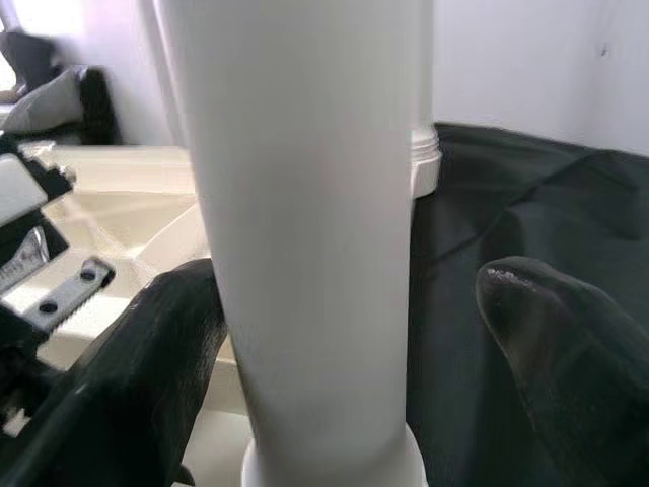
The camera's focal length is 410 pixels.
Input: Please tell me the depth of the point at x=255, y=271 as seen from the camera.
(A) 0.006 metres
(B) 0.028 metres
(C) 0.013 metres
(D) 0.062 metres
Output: (D)
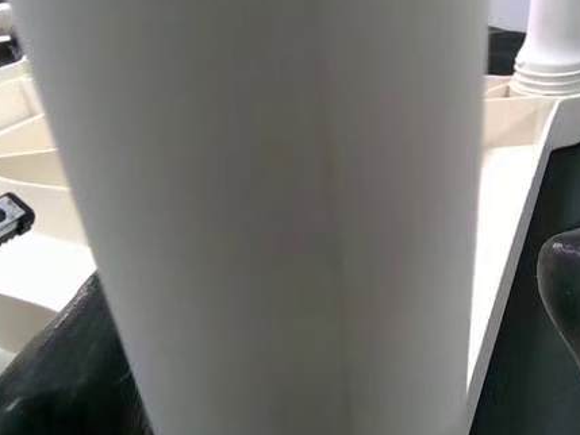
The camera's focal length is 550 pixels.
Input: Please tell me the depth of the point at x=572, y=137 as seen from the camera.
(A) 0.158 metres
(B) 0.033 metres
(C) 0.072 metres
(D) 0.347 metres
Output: (D)
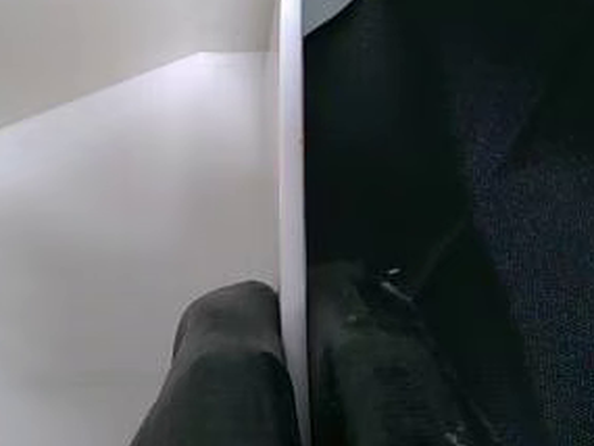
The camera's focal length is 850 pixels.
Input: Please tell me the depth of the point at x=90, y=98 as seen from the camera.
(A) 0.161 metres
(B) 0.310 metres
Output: (A)
